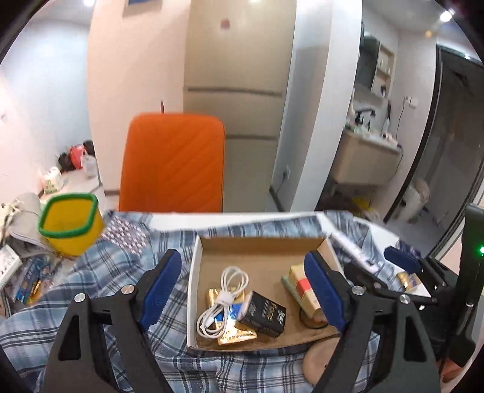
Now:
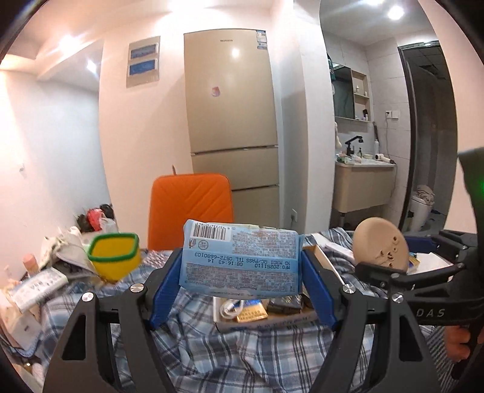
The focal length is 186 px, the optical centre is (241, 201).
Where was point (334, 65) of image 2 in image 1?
[365, 33]
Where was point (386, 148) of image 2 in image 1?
[396, 130]
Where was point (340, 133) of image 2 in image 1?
[354, 101]
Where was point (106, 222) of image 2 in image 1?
[87, 160]
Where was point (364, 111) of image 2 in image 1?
[383, 87]
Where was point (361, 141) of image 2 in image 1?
[372, 114]
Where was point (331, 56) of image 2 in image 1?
[365, 24]
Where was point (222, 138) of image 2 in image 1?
[224, 75]
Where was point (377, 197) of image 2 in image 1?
[376, 176]
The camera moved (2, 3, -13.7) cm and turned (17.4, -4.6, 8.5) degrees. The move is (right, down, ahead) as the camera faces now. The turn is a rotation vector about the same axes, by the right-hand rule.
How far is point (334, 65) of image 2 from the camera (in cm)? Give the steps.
Match in image 1: (365, 33)
Lens distortion: too large to triangulate
Depth by eye ≈ 133.1 cm
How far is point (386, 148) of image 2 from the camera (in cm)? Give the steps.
Match in image 1: (396, 130)
Lens distortion: too large to triangulate
Depth by eye ≈ 151.9 cm
